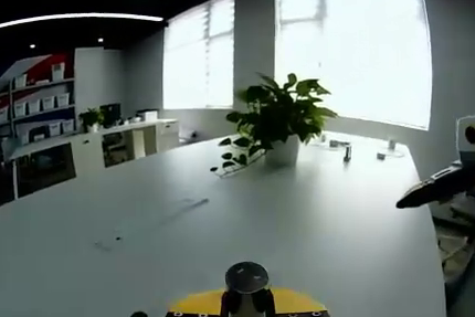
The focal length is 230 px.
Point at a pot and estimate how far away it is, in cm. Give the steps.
Location: (283, 155)
Edges: (268, 150), (298, 150)
Apparent span = 298 − 268 = 30 px
Physical span ≈ 11.7 cm
Distance from the camera = focal length × physical span / apparent span = 230 × 11.7 / 30 = 89.7 cm
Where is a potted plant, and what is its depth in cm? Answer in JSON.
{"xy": [285, 116], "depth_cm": 81.2}
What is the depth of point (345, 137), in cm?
167.0
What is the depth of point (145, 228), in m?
0.47
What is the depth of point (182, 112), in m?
3.85
